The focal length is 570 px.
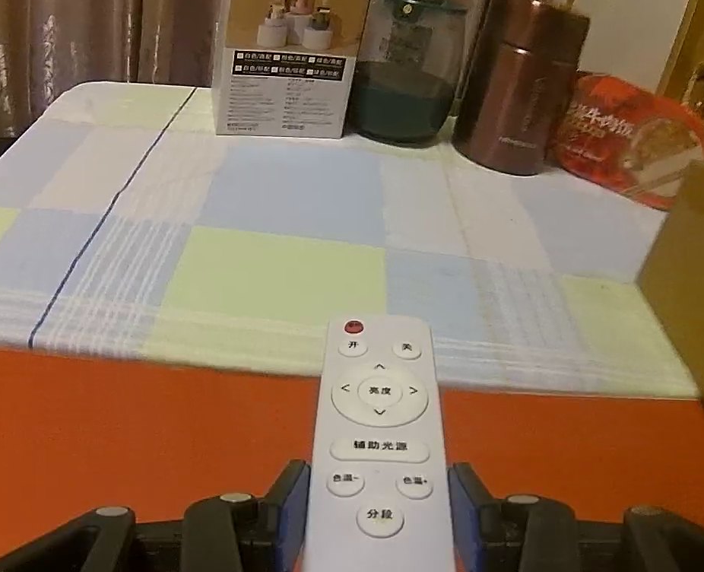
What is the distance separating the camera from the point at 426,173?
21.91 inches

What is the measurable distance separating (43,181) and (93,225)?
95mm

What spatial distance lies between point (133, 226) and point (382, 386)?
0.990 ft

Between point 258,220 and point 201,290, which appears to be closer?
point 201,290

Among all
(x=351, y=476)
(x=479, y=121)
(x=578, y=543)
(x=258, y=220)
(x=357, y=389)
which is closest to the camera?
(x=578, y=543)

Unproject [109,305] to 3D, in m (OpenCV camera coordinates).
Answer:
(-0.154, 0.010, 0.339)

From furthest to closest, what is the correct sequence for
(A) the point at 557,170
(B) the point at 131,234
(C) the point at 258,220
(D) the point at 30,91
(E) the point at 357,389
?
(D) the point at 30,91 → (A) the point at 557,170 → (C) the point at 258,220 → (B) the point at 131,234 → (E) the point at 357,389

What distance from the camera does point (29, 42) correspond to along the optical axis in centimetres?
128.7

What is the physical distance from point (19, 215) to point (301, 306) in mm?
246

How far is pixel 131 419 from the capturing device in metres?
0.28

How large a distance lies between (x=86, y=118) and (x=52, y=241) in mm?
231

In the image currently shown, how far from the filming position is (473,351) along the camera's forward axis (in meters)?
0.36

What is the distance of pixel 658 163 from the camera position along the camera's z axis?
1.945ft

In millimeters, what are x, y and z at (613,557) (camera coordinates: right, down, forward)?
(47, 48, 86)

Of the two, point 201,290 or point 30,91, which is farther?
point 30,91

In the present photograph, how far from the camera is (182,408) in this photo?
29.0cm

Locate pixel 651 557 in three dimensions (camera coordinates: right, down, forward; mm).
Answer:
(45, 40, 70)

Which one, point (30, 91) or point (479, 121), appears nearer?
point (479, 121)

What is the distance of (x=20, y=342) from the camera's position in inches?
11.84

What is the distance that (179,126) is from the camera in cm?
55.4

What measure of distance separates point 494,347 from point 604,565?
28.3cm

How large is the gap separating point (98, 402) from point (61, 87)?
1436 mm

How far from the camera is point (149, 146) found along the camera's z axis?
513 mm
